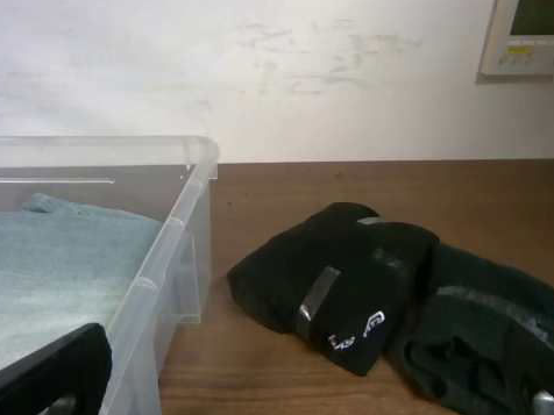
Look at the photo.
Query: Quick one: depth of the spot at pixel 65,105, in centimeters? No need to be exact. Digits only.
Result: 57
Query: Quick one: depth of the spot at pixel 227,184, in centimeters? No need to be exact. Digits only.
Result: 56
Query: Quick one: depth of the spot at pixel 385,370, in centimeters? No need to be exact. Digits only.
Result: 28
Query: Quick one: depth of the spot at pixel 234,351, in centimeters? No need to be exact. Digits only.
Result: 30
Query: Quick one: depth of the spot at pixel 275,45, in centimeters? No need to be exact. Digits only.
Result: 54
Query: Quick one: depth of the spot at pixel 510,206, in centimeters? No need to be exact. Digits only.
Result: 50
